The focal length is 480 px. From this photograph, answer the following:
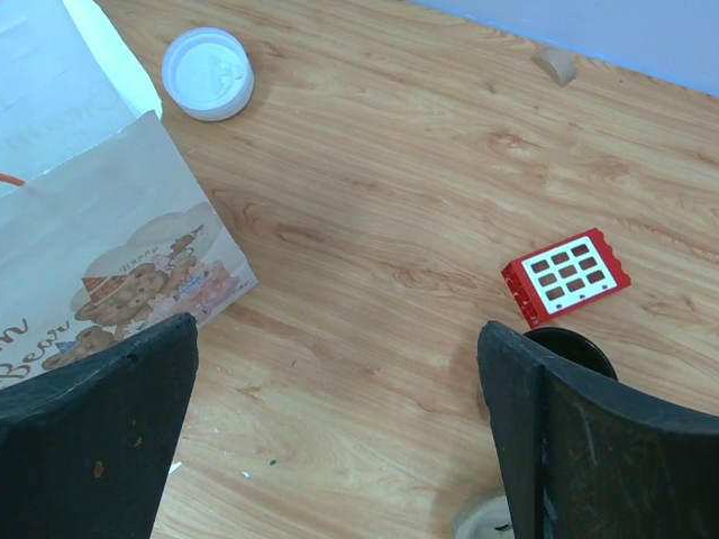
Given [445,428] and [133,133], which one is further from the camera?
[445,428]

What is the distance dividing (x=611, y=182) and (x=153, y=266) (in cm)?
46.5

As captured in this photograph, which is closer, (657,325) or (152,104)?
(152,104)

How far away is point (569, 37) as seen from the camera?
0.56 m

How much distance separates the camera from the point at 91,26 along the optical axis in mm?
255

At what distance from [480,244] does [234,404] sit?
286 mm

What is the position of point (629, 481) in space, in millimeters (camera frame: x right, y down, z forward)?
(37, 29, 66)

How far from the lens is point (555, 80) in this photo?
0.56 m

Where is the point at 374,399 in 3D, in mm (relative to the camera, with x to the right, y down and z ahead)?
(14, 119, 443)

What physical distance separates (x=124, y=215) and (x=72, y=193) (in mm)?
35

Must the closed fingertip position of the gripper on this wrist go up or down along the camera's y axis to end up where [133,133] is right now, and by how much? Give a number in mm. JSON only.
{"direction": "up", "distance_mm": 81}

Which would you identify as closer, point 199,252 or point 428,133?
point 199,252

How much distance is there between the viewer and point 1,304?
9.66 inches

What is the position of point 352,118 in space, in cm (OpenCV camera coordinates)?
(-0.8, -17.0, 54.1)

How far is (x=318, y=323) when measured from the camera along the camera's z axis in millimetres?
465

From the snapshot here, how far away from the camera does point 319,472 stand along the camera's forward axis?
42.2cm

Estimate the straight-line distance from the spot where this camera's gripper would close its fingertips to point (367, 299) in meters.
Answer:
0.33

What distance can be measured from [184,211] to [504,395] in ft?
0.79

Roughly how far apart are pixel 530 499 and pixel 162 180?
0.23 m

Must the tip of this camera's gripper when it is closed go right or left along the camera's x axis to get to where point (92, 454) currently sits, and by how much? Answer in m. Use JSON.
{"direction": "left", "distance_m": 0.043}

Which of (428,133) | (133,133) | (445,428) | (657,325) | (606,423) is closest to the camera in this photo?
(606,423)

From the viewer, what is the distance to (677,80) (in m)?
0.56

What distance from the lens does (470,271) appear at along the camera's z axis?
0.48 meters

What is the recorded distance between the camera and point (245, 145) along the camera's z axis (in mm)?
528

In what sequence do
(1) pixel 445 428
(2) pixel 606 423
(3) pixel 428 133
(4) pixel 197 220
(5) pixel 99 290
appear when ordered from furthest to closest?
1. (3) pixel 428 133
2. (1) pixel 445 428
3. (4) pixel 197 220
4. (5) pixel 99 290
5. (2) pixel 606 423

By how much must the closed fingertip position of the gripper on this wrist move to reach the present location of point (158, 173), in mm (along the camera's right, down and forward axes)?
(-100, -68, 106)

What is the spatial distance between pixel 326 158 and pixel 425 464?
1.058ft
